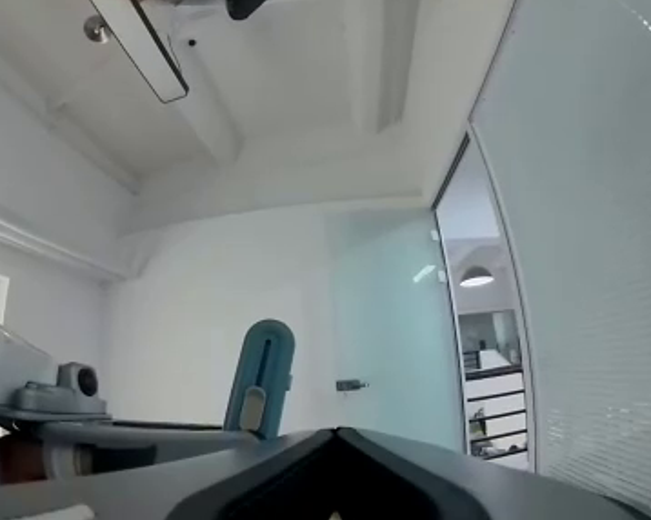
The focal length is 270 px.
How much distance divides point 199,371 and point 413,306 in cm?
188.7

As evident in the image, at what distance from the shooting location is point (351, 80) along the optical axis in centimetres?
242.2

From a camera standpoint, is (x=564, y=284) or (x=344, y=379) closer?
(x=564, y=284)

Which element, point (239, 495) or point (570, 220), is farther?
point (570, 220)

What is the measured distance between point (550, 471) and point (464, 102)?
1868 mm

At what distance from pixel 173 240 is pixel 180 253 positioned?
0.19 meters

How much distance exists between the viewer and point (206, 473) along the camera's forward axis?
5.9cm

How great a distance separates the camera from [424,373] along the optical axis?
1.88 metres

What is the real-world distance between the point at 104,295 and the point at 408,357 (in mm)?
3108

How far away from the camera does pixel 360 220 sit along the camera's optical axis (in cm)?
240.4

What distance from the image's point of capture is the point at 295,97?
8.477ft

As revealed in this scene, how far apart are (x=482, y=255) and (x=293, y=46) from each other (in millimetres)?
2843

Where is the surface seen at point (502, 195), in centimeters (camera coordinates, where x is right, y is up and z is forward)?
(84.5, 33.0, 116.1)

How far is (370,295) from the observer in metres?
2.15

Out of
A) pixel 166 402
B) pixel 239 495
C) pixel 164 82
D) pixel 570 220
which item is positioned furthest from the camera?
pixel 166 402

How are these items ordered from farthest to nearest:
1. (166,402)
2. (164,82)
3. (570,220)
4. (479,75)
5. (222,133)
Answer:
(222,133), (166,402), (164,82), (479,75), (570,220)

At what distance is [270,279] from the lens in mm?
2313

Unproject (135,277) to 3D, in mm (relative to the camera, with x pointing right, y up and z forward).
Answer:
(-1961, -137, 2533)

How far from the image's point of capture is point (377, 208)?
2.44 m

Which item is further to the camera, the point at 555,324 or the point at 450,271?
the point at 450,271

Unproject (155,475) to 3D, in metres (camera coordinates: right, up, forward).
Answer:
(-0.047, -0.055, 0.053)

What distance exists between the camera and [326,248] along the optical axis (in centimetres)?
234.8

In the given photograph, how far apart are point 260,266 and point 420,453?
2.37m
